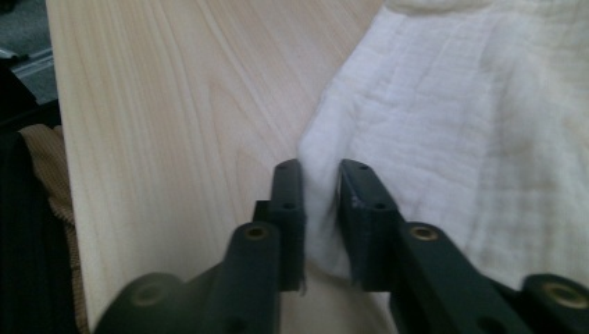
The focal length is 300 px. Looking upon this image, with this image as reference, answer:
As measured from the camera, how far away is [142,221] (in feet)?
0.38

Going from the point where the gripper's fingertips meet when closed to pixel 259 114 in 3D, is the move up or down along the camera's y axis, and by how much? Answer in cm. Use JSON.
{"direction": "up", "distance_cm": 2.9}

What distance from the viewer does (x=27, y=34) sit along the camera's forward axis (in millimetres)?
1194

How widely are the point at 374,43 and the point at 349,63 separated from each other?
18mm

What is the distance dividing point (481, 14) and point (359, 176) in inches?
4.97

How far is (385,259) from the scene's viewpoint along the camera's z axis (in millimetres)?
71

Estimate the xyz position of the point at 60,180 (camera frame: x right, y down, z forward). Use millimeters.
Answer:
(-172, 10, 220)

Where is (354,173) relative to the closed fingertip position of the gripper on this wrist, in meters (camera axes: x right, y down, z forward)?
(0.009, -0.005, -0.024)

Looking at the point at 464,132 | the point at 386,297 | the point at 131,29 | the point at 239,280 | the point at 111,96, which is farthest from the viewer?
the point at 131,29

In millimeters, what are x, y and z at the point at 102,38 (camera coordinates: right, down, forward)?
(-105, -70, 164)

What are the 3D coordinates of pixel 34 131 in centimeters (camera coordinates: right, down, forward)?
(-21.8, -2.9, 25.1)

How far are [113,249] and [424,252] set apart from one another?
10.8 centimetres

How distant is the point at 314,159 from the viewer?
9.8 cm

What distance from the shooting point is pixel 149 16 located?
0.17 m

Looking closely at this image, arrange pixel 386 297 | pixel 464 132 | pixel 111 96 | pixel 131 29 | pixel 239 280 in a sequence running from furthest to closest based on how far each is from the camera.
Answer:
pixel 131 29 > pixel 111 96 > pixel 464 132 > pixel 386 297 > pixel 239 280

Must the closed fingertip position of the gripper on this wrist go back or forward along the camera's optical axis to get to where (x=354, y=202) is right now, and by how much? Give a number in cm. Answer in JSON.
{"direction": "back", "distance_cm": 3.6}

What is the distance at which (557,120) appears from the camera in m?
0.12

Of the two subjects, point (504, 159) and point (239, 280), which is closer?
point (239, 280)

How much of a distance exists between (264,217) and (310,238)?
18 millimetres

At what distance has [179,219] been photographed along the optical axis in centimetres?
11.6

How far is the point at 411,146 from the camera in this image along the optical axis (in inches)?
4.81

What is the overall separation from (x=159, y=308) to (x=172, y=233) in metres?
0.07

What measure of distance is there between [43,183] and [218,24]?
0.570 feet

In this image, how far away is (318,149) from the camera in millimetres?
100

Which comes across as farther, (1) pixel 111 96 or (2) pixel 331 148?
(1) pixel 111 96

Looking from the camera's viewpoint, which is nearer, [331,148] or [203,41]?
[331,148]

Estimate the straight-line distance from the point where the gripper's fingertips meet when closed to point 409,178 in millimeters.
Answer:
36
